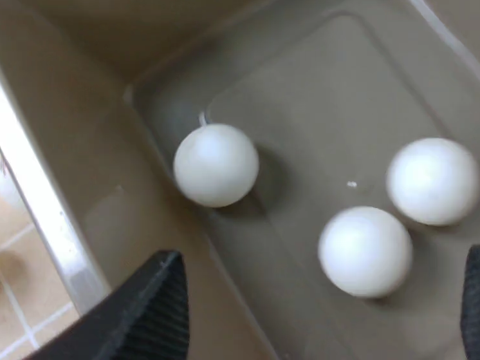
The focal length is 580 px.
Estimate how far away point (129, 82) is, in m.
0.321
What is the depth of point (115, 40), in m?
0.300
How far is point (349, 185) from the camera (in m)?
0.293
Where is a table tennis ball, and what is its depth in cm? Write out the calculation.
Location: (364, 248)
Edge pixels: (318, 252), (412, 252)
Apparent size = 412 - 318 = 94 px
True size ≈ 4.2 cm
Distance from the camera = focal length · true size / apparent size = 580 · 4.2 / 94 = 25.9 cm
